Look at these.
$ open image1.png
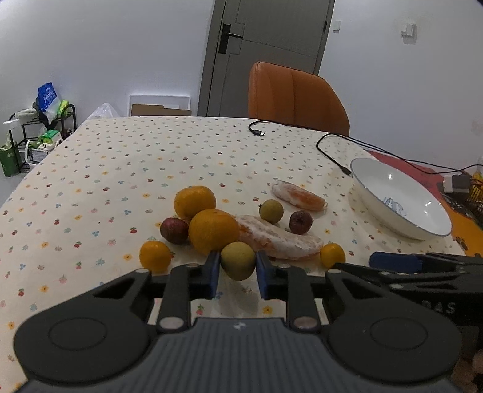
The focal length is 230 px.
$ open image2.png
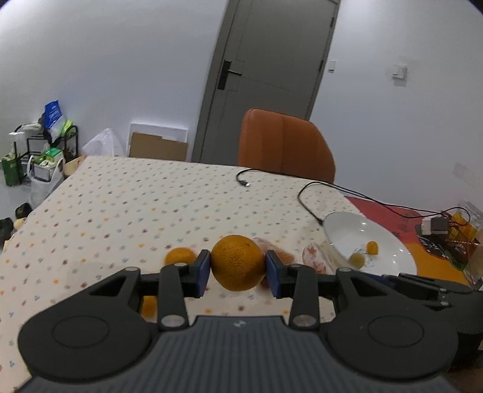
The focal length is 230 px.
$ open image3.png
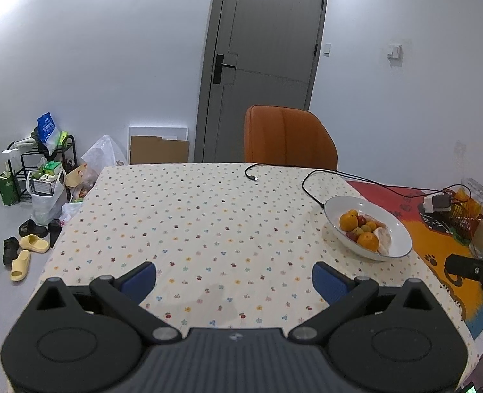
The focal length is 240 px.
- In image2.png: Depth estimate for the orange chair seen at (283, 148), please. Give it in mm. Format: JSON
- {"value_mm": 766}
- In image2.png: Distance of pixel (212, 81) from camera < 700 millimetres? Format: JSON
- {"value": false}
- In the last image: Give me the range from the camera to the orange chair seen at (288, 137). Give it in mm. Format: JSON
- {"value_mm": 855}
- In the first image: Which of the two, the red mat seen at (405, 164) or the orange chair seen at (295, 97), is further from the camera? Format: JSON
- {"value": "orange chair"}
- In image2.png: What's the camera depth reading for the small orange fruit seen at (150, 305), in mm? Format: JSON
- {"value_mm": 181}
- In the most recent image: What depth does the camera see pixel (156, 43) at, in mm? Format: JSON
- {"value_mm": 1314}
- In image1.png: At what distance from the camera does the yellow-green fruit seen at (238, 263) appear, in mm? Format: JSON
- {"value_mm": 129}
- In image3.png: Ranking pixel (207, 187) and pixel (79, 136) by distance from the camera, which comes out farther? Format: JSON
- {"value": "pixel (79, 136)"}
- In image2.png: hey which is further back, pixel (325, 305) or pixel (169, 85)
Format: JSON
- {"value": "pixel (169, 85)"}
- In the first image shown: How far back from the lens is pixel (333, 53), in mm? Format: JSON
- {"value_mm": 1322}
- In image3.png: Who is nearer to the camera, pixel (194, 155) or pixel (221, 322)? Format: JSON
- {"value": "pixel (221, 322)"}
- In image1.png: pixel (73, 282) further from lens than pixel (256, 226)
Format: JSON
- {"value": false}
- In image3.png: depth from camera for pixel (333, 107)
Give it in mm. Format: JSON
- {"value_mm": 1479}
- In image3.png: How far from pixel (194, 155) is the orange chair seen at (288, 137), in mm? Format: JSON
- {"value_mm": 1064}
